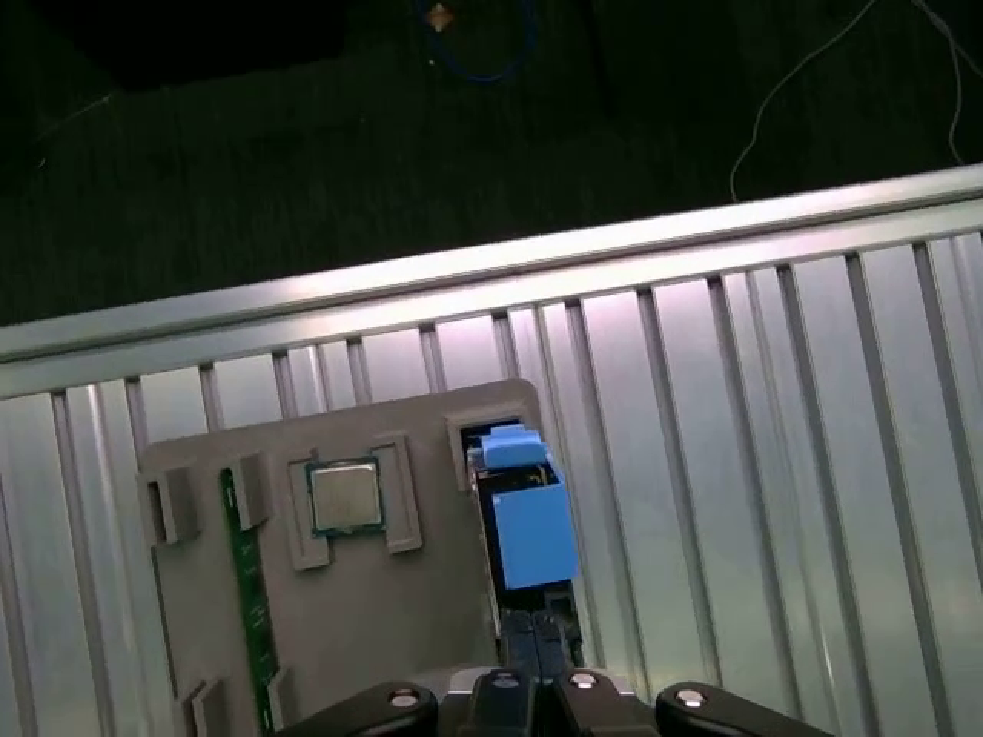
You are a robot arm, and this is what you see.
Input: Looking at the picture, what's the actual width of the processor chip?
Output: about 1.3 inches
Input: How far away does the processor chip sit from the point where this was shot?
Output: about 11.8 inches
